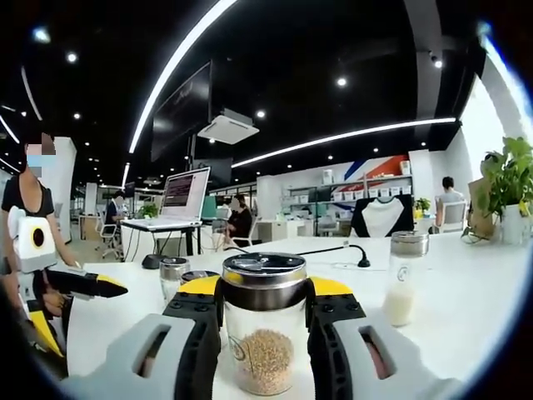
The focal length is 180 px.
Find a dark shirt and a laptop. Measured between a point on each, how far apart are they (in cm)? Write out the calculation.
Dark shirt: at (241, 220), depth ≈ 248.4 cm
Laptop: at (184, 193), depth ≈ 76.2 cm
Offset in the image plane ≈ 32.6 cm
Depth offset = 248.4 − 76.2 = 172.2 cm
Straight-line distance = √(offset in the image plane² + depth offset²) = √(32.6² + 172.2²) = 175.3 cm
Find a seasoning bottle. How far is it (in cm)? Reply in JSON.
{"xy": [263, 283], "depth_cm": 8.5}
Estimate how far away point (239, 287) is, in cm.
8.7
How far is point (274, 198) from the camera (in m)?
5.786
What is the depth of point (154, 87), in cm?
162.4
